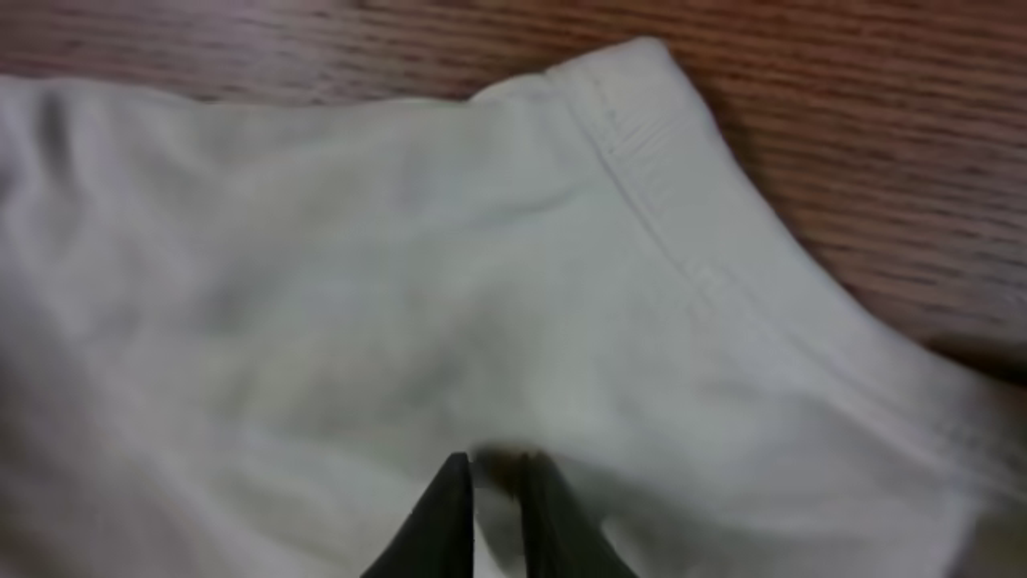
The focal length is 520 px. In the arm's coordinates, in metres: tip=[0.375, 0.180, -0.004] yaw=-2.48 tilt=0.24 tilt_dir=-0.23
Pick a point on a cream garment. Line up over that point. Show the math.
Cream garment: pixel (329, 294)
Going straight down, the gripper lands at: (509, 471)
Gap right in the image ≈ -0.035 m
Gap up in the image ≈ 0.031 m
Image right, in the arm's axes = (cos(yaw), sin(yaw)) = (cos(-2.48), sin(-2.48)) = (-0.789, -0.614)
Image up, in the arm's axes = (-sin(yaw), cos(yaw)) = (0.614, -0.789)
Move = gap right · image right + gap up · image up = -0.035 · (-0.789, -0.614) + 0.031 · (0.614, -0.789) = (0.047, -0.003) m
Goal = tip + move = (0.375, 0.180) + (0.047, -0.003) = (0.422, 0.177) m
Distance to move = √(0.047² + (-0.003)²) = 0.047 m
Lined up before moving (within 0.02 m)? 0.047 ≥ 0.02, so no
